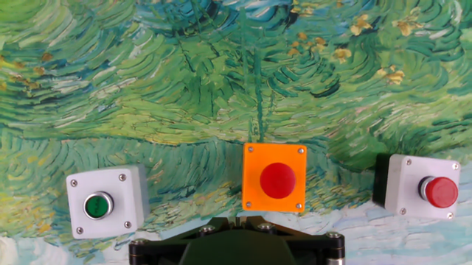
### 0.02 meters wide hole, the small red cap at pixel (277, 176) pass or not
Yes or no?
no

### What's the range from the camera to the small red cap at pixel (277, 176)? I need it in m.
around 0.364 meters

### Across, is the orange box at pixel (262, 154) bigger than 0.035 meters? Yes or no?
yes

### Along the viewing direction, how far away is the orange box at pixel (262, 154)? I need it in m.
around 0.384 meters

